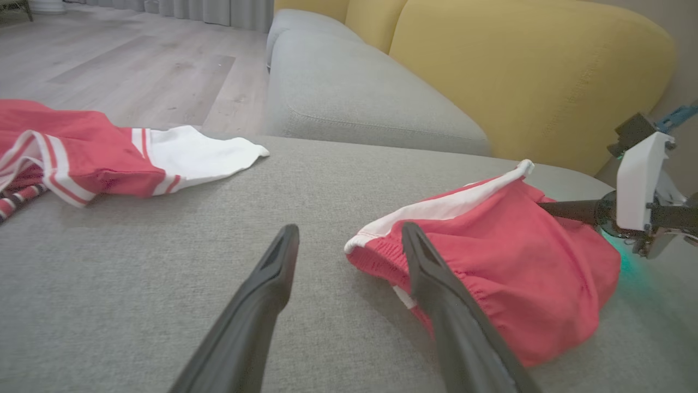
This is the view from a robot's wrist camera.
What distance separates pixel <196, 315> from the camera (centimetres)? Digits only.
15.4
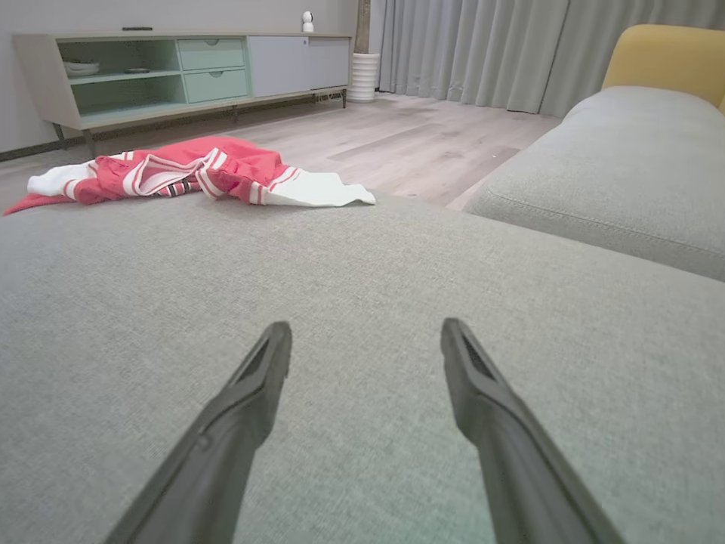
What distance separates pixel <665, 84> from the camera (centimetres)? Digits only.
215.3
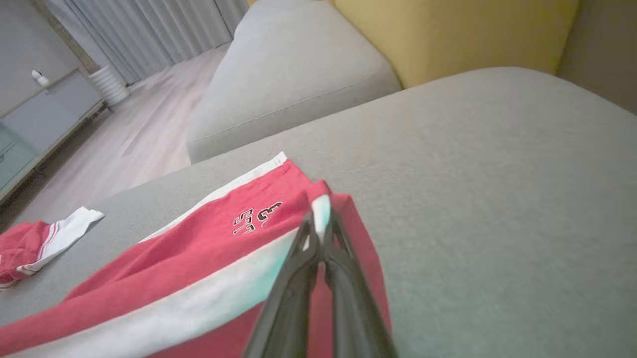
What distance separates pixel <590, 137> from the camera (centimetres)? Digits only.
23.2
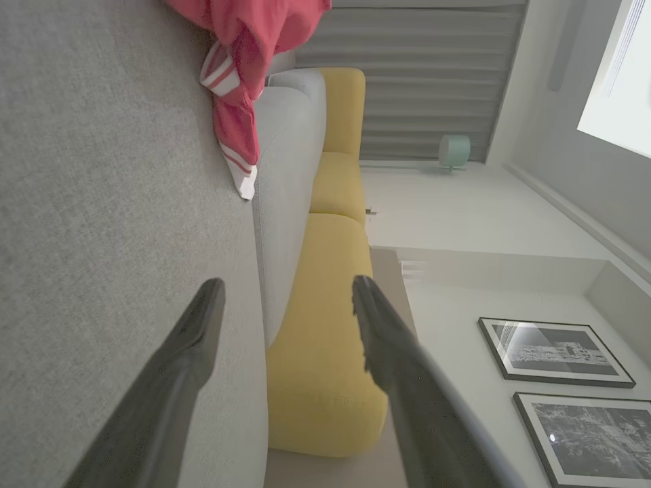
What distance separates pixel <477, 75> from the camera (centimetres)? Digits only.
350.5
